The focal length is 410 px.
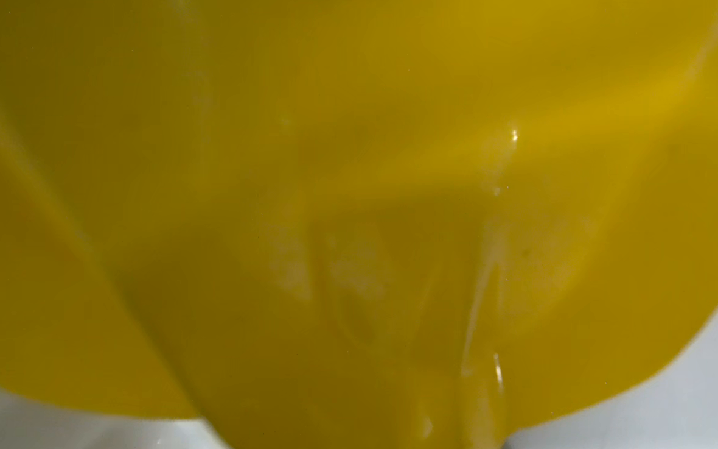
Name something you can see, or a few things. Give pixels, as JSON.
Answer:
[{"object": "shovel", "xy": [457, 392]}]

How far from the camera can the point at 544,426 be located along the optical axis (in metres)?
0.077

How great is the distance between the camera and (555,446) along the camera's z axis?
0.077 meters

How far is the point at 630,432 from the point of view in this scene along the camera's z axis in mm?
71

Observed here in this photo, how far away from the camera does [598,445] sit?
0.242 ft
